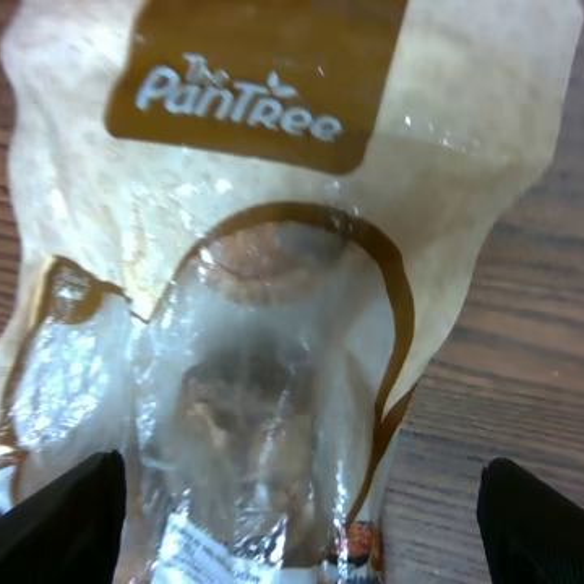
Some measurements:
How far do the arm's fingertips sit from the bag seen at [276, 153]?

The fingertips are 3.0 in from the bag seen at [276, 153].

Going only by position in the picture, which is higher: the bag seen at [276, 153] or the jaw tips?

The bag seen at [276, 153] is higher in the picture.

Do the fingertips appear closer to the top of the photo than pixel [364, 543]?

Yes.

